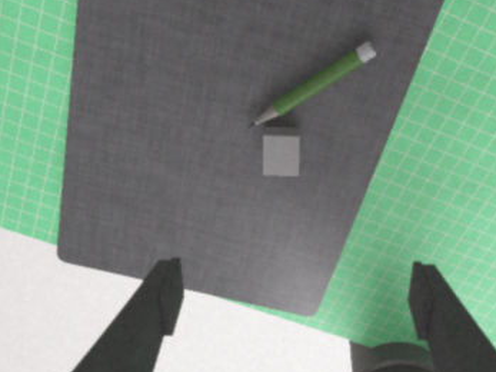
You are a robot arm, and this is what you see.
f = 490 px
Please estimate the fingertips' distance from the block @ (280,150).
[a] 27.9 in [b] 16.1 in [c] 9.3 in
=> c
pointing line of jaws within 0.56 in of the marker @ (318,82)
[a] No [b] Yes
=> a
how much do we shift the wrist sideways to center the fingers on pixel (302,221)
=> Right: 0.1 in.
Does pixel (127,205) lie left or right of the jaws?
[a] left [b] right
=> a
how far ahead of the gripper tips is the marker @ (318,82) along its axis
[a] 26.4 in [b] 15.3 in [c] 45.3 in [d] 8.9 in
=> d
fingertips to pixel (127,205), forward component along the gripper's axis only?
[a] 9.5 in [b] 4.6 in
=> a
